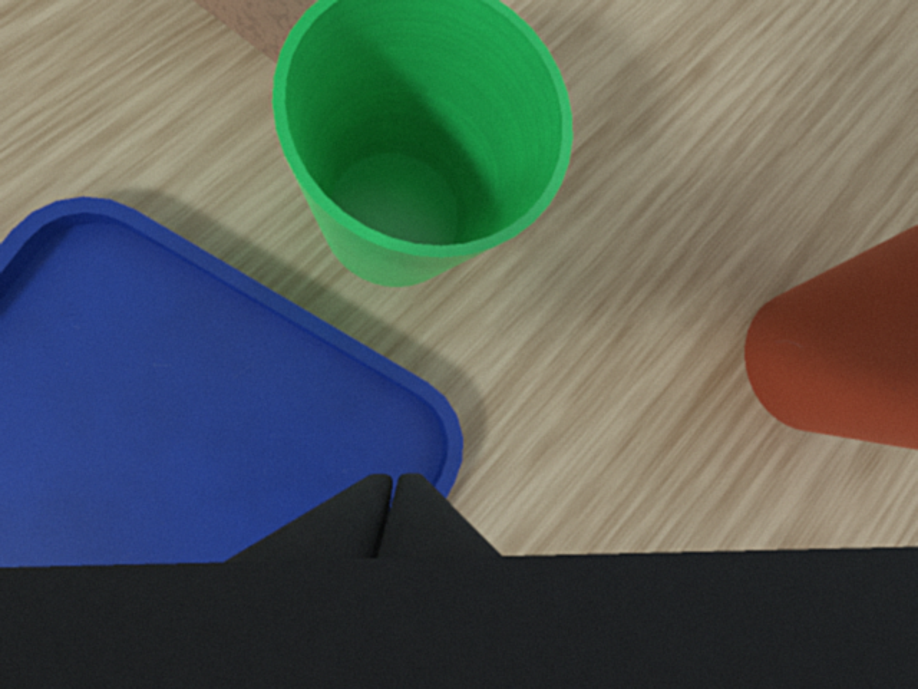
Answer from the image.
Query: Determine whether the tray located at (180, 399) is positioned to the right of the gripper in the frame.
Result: No
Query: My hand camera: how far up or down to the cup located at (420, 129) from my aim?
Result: Up: 9.2 cm
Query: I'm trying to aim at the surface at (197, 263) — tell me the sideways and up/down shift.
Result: Left: 7.1 cm, then up: 4.5 cm
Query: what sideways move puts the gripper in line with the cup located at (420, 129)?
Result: Right: 0.4 cm
